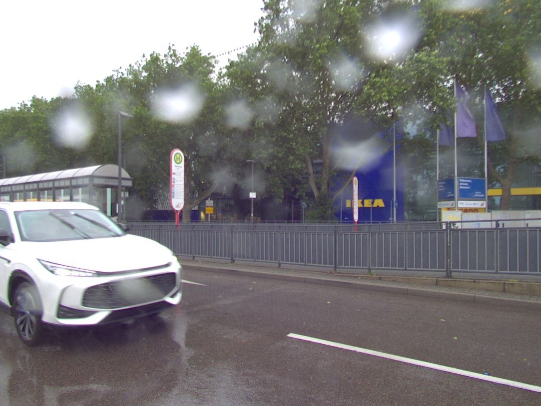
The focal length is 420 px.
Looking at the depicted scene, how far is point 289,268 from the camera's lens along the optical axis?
30.5 ft

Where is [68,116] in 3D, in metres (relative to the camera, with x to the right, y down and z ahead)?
(-22.41, -9.32, 44.52)

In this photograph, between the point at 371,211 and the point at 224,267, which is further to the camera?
the point at 371,211

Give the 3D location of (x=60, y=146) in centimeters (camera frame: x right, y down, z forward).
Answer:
(-2720, -708, 5198)

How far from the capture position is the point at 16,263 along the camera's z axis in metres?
4.66

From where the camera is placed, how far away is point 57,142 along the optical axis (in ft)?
169

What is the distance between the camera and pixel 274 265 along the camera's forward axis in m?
9.87

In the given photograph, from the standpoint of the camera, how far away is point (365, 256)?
8347mm

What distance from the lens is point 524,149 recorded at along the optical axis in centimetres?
3862

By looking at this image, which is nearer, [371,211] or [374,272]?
[374,272]

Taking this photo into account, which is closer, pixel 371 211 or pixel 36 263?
pixel 36 263

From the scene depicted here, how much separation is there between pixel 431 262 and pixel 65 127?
45299mm

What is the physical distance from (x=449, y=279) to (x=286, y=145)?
31307 mm

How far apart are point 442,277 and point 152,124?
33689 millimetres

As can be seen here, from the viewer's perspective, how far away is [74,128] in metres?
42.0

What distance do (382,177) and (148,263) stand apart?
56.8 metres

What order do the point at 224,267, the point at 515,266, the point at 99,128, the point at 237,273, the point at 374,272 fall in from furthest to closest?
the point at 99,128
the point at 224,267
the point at 237,273
the point at 374,272
the point at 515,266

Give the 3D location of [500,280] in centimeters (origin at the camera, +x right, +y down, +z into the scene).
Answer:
(363, 119, 691)

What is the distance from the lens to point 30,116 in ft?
199

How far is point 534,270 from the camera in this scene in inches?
264

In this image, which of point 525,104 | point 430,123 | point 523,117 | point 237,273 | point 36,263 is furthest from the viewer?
point 523,117

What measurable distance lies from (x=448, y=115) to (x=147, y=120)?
87.7ft

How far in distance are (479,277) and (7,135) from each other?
62931 mm
